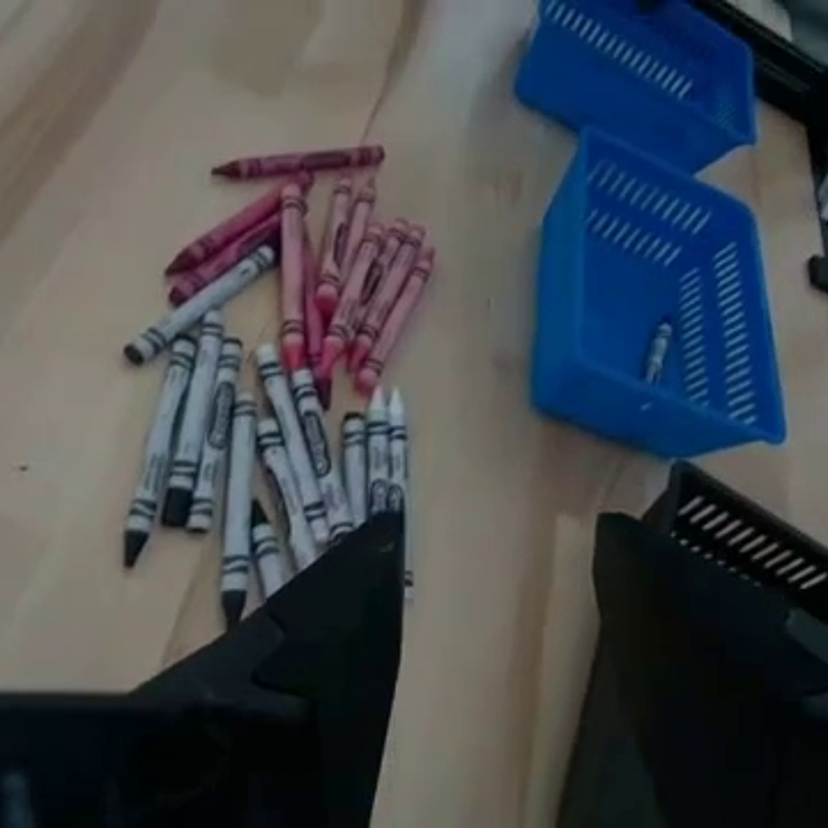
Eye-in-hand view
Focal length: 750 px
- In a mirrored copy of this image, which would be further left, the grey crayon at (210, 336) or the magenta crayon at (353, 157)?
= the magenta crayon
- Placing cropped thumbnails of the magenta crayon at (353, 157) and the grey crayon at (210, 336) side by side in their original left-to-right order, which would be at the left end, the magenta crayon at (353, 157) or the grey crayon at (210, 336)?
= the grey crayon
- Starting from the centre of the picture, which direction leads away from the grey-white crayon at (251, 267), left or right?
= right
